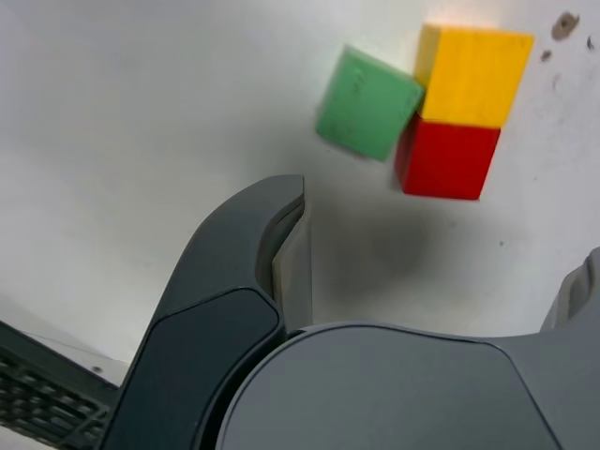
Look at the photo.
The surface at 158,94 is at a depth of 8.4 in.
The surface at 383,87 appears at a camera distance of 7.2 in.
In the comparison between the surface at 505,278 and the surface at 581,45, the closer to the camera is the surface at 581,45.
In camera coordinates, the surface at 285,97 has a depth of 8.3 in.
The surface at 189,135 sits 8.9 in from the camera.
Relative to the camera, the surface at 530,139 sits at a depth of 8.3 in.
